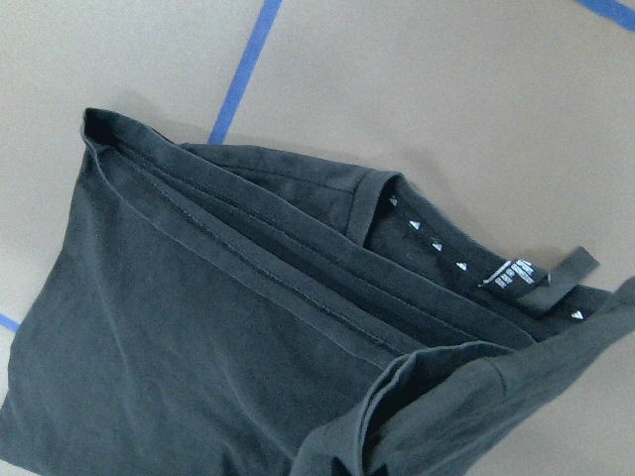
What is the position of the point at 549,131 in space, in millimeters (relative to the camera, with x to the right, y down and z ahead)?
(136, -62, 271)

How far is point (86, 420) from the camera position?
1.234 ft

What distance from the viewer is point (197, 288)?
32.6 cm

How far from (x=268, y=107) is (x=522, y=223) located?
176 millimetres

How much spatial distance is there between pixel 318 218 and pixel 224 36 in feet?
0.42

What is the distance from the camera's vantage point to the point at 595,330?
0.24m

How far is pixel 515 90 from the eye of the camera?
0.880ft

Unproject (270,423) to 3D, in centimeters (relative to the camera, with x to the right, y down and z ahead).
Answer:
(-3.5, 13.5, 33.0)

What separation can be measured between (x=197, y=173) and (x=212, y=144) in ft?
0.07

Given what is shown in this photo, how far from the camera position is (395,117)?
28.3cm

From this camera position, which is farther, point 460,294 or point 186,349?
point 186,349

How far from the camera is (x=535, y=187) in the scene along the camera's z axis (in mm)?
280

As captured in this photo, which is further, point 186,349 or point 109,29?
point 186,349

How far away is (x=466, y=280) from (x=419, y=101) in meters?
0.12

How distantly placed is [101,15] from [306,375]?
276mm

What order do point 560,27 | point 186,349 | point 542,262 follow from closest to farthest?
point 560,27
point 542,262
point 186,349

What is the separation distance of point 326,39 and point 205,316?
203 millimetres

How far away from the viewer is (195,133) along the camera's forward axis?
304 mm

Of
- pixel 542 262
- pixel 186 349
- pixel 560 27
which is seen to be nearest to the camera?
pixel 560 27

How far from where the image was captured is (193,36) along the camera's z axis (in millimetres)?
292

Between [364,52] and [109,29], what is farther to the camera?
[109,29]

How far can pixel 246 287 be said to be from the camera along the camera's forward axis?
1.037 feet

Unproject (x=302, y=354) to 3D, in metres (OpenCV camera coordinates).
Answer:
(-0.012, 0.082, 0.319)
